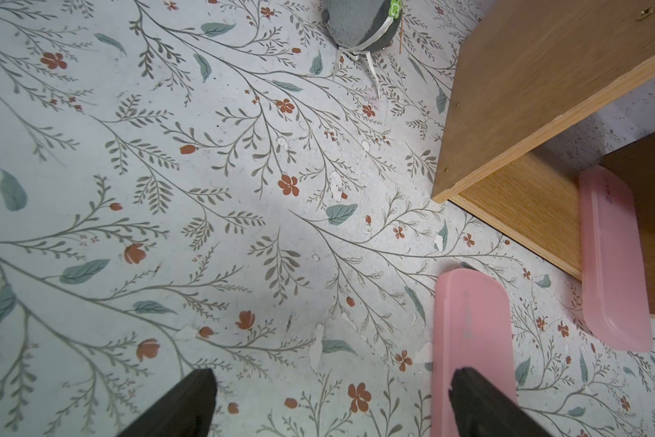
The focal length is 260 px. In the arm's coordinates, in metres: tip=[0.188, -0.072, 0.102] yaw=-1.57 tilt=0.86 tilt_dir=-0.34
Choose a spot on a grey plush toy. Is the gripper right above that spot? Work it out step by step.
Grey plush toy: at (362, 23)
Going straight down, the gripper lands at: (290, 356)
Offset right in the picture ~ 0.044 m
Offset up in the picture ~ 0.267 m
Picture right, in the arm's axes = (cos(yaw), sin(yaw)) = (cos(-1.57), sin(-1.57)) = (0.001, -1.000)
Picture up, in the arm's axes = (-sin(yaw), cos(yaw)) = (1.000, 0.001)
Move = offset right * picture right + offset up * picture up = 0.044 * (0.001, -1.000) + 0.267 * (1.000, 0.001) = (0.267, -0.044) m
Goal = tip + move = (0.188, -0.072) + (0.267, -0.044) = (0.455, -0.116) m
Distance to move = sqrt(0.267**2 + (-0.044)**2) = 0.271 m
Lined up (within 0.02 m)? 0.271 >= 0.02, so no
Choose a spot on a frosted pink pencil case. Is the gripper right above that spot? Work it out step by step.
Frosted pink pencil case: at (615, 299)
Going straight down, the gripper lands at: (290, 356)
Offset right in the picture ~ 0.327 m
Offset up in the picture ~ 0.042 m
Picture right, in the arm's axes = (cos(yaw), sin(yaw)) = (cos(-1.57), sin(-1.57)) = (0.001, -1.000)
Picture up, in the arm's axes = (-sin(yaw), cos(yaw)) = (1.000, 0.001)
Move = offset right * picture right + offset up * picture up = 0.327 * (0.001, -1.000) + 0.042 * (1.000, 0.001) = (0.042, -0.327) m
Goal = tip + move = (0.188, -0.072) + (0.042, -0.327) = (0.230, -0.399) m
Distance to move = sqrt(0.042**2 + (-0.327)**2) = 0.330 m
Lined up (within 0.02 m)? 0.330 >= 0.02, so no
